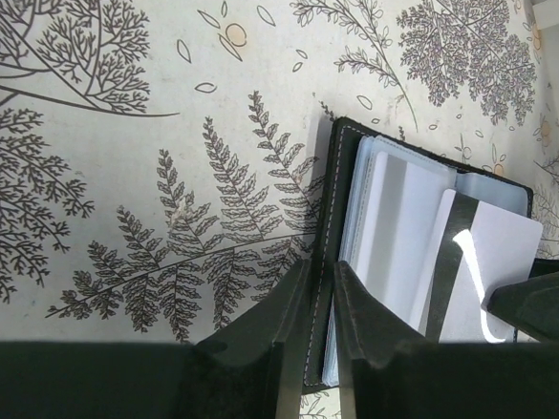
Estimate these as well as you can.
**In this picture, how far from the camera is pixel (59, 258)?**
116 mm

**what is distance of pixel (388, 324) to the camera**
85 mm

**Pixel (420, 297): more than 70 mm from the lens or not? Answer yes or no.**
Yes

**camera to pixel (384, 165) distance pls**
158 mm

**closer one? pixel (457, 193) / pixel (126, 116)**
Pixel (126, 116)

**Give the depth of pixel (510, 73) relative to the camera.**
220 mm

**What is the direct line distance between pixel (388, 324) and pixel (420, 297)?**
99 mm

